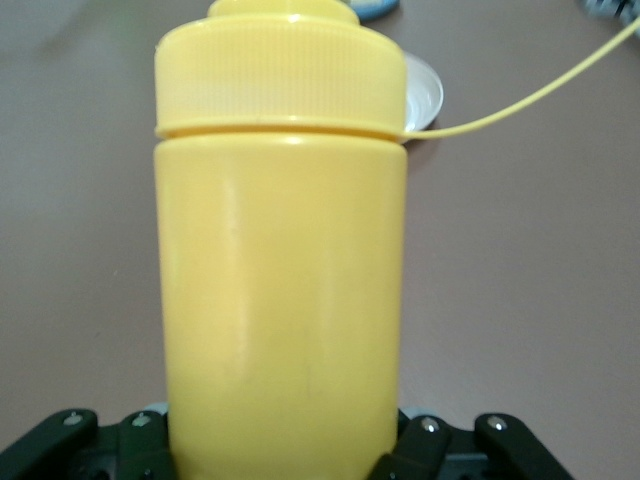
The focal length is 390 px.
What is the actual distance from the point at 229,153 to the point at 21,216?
1.273 ft

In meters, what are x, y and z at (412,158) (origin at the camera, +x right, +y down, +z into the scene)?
(0.089, -0.082, 0.383)

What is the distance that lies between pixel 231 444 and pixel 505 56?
0.559 m

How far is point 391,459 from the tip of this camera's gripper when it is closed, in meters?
0.080

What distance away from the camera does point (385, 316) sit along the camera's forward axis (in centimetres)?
8.8

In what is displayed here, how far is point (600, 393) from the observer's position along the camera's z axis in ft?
0.802

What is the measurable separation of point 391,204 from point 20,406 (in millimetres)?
298

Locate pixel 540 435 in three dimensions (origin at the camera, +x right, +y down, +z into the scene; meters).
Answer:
(0.132, 0.117, 0.232)

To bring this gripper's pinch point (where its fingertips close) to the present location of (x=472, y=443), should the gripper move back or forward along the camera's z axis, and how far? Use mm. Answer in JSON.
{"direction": "back", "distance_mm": 63}

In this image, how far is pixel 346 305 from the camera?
0.081m

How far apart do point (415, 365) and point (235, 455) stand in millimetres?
200

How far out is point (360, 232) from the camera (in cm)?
8.0

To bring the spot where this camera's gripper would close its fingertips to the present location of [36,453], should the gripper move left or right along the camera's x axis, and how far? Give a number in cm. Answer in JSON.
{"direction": "left", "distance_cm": 5.4}

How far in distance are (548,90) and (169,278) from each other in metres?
0.494

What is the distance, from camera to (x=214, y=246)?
0.077 m

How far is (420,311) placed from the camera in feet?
0.931

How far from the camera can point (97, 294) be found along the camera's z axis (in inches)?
11.98

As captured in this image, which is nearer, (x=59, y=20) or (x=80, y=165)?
(x=80, y=165)

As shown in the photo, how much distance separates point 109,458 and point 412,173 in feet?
1.078

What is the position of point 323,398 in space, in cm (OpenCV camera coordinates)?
(0.0, 3.3, 8.1)

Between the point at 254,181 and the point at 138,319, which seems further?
the point at 138,319

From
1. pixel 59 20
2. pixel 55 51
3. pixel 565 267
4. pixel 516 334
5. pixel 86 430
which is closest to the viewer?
pixel 86 430

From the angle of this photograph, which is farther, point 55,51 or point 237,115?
point 55,51

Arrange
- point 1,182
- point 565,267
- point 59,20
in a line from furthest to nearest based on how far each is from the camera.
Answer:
point 59,20
point 1,182
point 565,267

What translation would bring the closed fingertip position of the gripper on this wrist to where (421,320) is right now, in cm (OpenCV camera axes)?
(8.2, -0.3, 11.5)

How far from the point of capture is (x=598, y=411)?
23.8 cm

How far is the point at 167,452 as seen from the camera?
8.9cm
